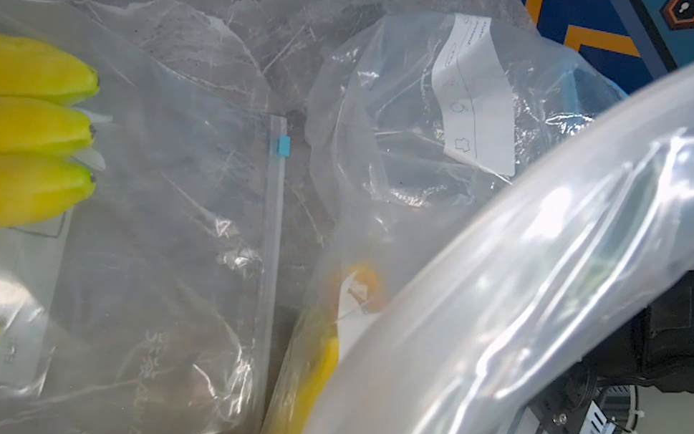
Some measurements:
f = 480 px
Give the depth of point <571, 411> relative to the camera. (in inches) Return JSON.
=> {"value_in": 18.0}
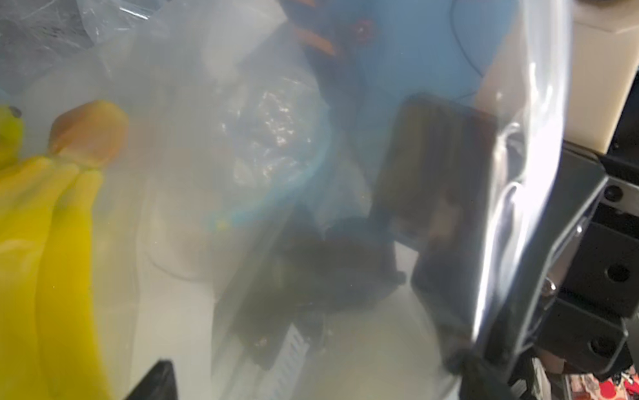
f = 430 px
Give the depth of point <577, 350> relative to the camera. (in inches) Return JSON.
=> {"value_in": 6.8}
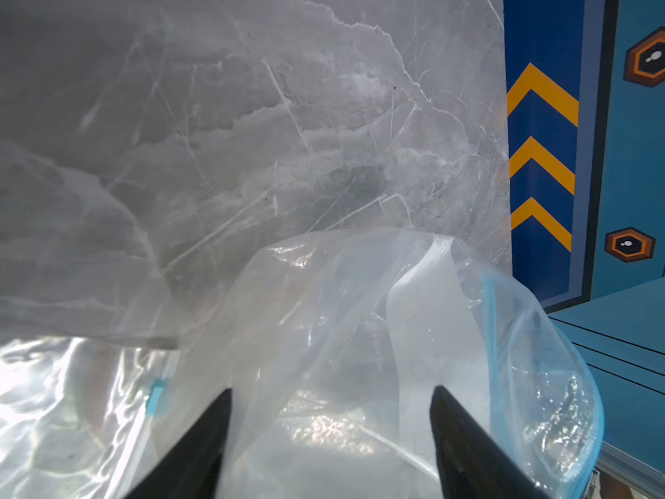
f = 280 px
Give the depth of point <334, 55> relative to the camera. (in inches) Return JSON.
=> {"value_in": 6.7}
